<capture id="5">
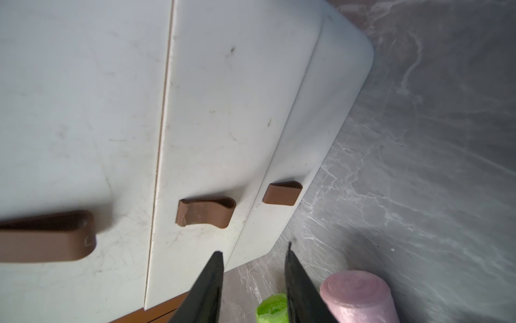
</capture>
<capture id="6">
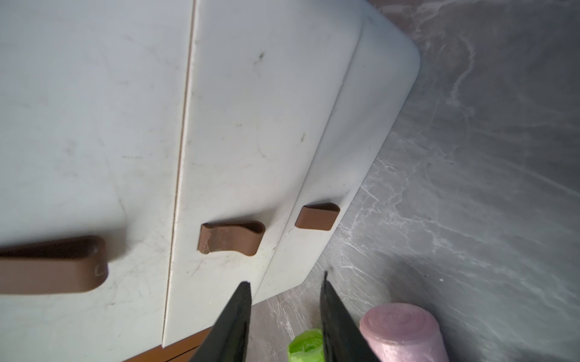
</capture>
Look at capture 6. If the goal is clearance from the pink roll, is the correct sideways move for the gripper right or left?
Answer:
Left.
